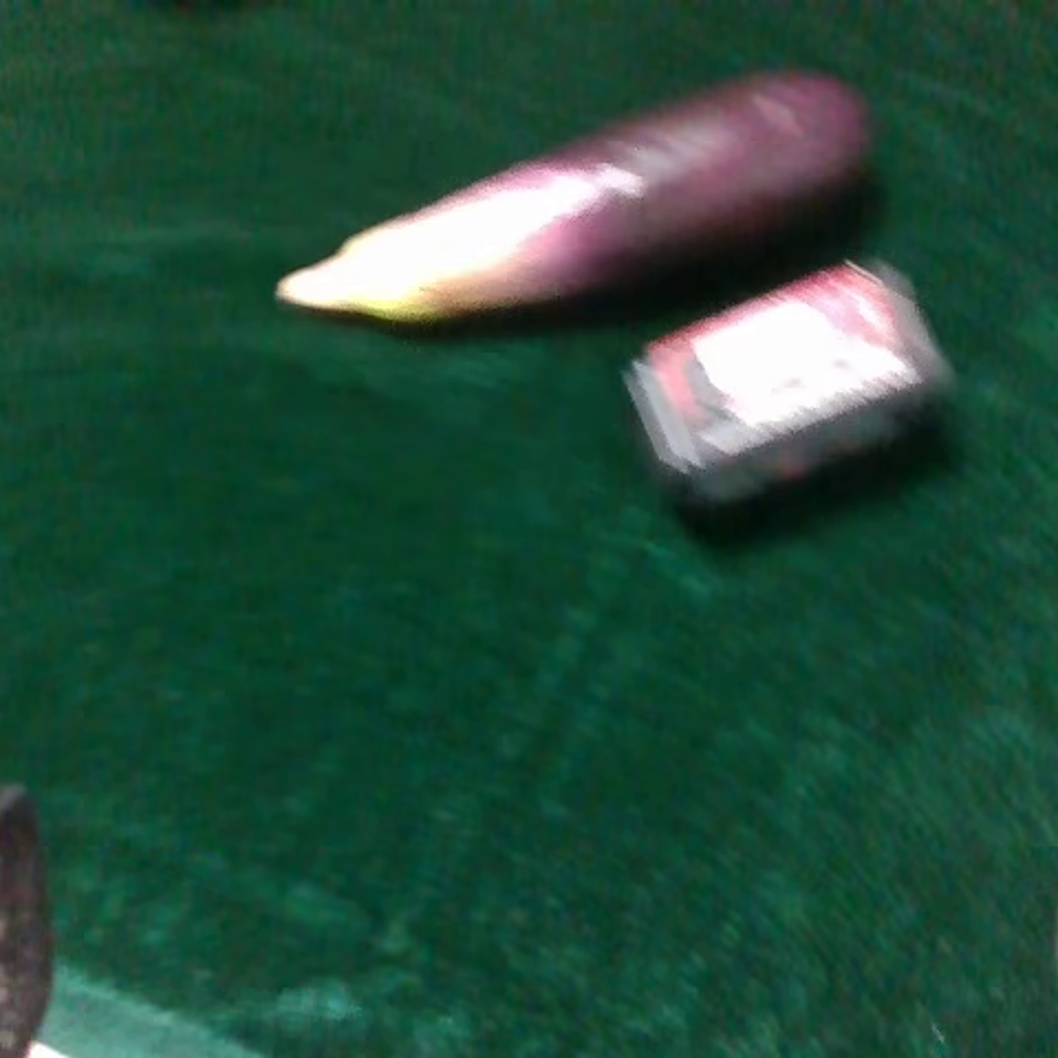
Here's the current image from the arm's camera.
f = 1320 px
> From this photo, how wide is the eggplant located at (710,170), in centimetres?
4.1 cm.
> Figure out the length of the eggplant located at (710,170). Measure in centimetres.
17.2 cm.
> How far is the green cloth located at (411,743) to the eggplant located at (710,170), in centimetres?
18.7 cm.
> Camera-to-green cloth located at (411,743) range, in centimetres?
39.5 cm.
